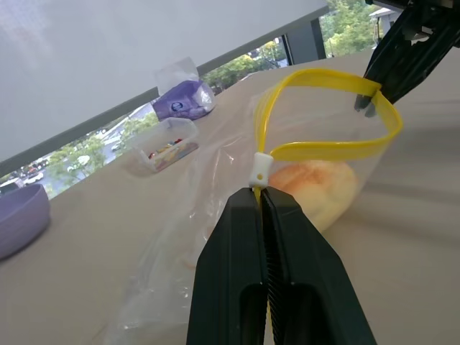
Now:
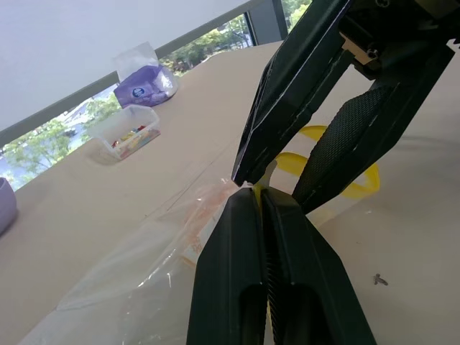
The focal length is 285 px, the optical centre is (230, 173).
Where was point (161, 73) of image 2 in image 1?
[200, 88]
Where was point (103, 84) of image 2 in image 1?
[142, 99]
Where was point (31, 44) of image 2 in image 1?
[79, 62]
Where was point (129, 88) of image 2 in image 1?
[167, 102]
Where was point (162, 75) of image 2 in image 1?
[202, 91]
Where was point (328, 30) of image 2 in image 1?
moved
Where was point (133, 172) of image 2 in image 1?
[169, 184]
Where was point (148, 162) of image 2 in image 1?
[185, 174]
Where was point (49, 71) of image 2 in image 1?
[93, 87]
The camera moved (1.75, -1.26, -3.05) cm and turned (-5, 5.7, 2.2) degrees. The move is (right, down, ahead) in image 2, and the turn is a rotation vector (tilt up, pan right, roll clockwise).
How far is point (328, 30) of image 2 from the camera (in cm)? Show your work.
Match in image 1: it moved, so can't triangulate
Depth ≈ 7.9 cm
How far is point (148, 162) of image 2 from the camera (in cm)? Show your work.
Match in image 1: (185, 174)
Lens distortion: small
Without the rotation = (185, 174) rotated by (5, -5.7, -2.2) degrees = (155, 151)
Shift in y = 151 - 162 = -11 px
Pixels from centre = 151 - 173 = -22 px
Depth = (focal length * move down - pixels from centre * move ahead) / shift = (285 * (-1.26) - (-22) * (-3.05)) / (-11) = (-359.1 - 67.1) / (-11) = -426.2 / (-11) = 38.7 cm
